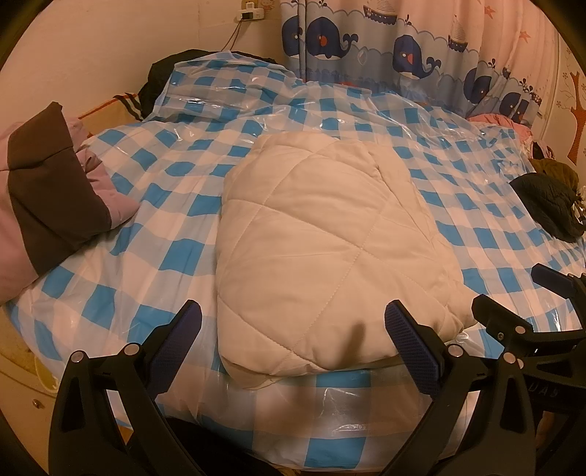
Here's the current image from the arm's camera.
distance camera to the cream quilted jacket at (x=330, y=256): 167 mm
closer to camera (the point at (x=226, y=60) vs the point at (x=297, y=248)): the point at (x=297, y=248)
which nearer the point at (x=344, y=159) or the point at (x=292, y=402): the point at (x=292, y=402)
